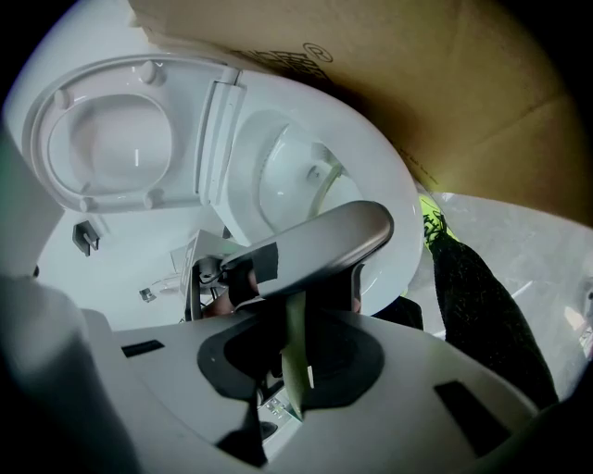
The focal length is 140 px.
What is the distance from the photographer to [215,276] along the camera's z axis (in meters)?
0.109

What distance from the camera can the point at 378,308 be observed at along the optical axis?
162 millimetres

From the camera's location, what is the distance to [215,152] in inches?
11.47

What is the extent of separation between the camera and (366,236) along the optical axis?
0.063 m

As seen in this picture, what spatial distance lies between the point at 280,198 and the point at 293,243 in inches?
15.38

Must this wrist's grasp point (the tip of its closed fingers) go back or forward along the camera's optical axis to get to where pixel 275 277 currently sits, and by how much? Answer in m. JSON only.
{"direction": "back", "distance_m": 0.036}

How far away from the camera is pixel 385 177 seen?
0.394 ft

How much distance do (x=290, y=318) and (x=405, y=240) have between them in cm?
13.4

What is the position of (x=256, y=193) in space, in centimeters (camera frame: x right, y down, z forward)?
(-12.5, -13.3, 41.5)

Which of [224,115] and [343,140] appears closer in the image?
[343,140]

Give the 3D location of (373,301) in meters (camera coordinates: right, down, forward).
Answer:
(0.103, 0.088, 0.164)

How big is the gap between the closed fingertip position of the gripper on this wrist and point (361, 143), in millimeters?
168

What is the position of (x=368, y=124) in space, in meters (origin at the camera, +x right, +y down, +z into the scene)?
(0.073, -0.114, 0.112)

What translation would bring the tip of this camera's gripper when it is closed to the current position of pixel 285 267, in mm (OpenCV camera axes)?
(1, -37, -36)

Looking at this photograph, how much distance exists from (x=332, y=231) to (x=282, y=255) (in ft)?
0.093

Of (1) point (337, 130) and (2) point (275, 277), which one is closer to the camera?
(2) point (275, 277)

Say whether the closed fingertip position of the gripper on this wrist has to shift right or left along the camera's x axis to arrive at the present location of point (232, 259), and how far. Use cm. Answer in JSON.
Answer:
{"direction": "left", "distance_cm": 3.6}

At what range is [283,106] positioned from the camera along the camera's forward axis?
16.2 centimetres

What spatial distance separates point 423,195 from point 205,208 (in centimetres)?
125.0

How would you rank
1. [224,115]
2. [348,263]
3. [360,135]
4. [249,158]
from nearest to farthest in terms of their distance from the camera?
[348,263], [360,135], [224,115], [249,158]

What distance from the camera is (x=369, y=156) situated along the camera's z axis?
0.405 feet

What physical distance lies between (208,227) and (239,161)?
1020 millimetres

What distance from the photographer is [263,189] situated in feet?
1.409

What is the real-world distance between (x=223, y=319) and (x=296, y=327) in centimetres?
5.2

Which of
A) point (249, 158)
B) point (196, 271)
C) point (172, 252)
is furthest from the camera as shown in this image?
point (172, 252)

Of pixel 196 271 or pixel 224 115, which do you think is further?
pixel 224 115

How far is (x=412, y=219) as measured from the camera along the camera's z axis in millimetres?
115
